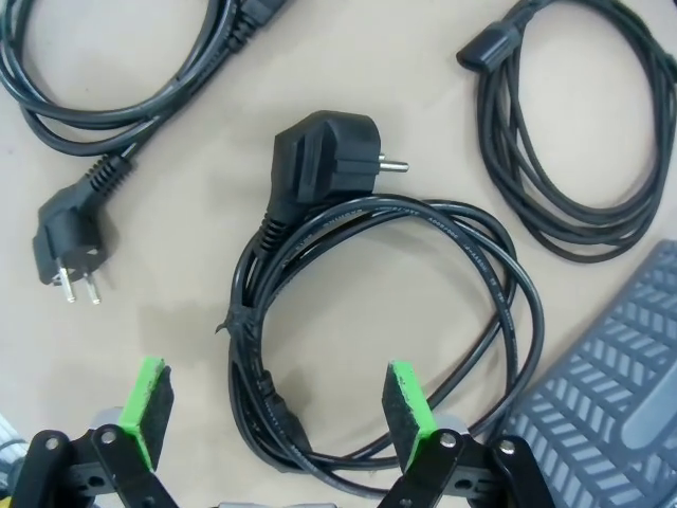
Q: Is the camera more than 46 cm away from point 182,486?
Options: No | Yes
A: No
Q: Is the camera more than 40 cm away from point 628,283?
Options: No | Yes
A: No
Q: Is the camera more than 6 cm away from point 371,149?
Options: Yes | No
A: Yes
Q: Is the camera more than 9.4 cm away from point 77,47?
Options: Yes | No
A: Yes
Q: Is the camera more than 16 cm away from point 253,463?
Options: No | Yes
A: Yes
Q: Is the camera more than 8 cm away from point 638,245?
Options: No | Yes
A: Yes
